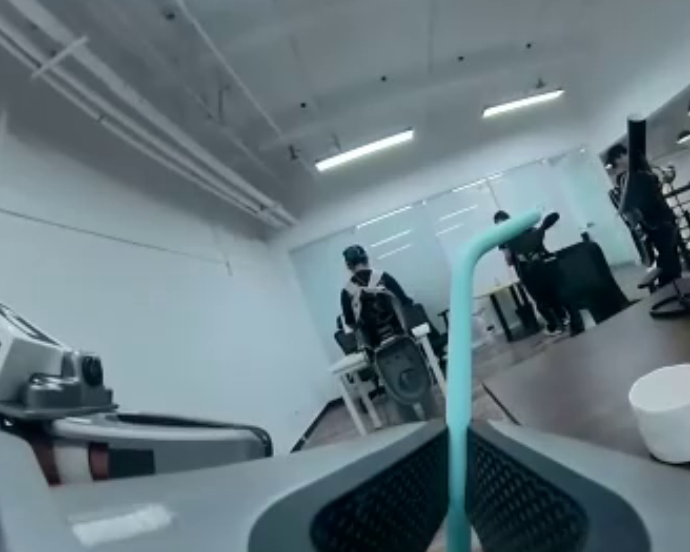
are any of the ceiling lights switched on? yes, there are long ceiling lights glowing.
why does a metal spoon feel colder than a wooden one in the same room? metal conducts heat away from your hand faster than wood does.
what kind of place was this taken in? it looks like an indoor office or workshop with white walls and a glass partition.
What is the Euclidean distance between the straw near (457, 432) and point (203, 325)? 3.02 m
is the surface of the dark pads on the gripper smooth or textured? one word textured
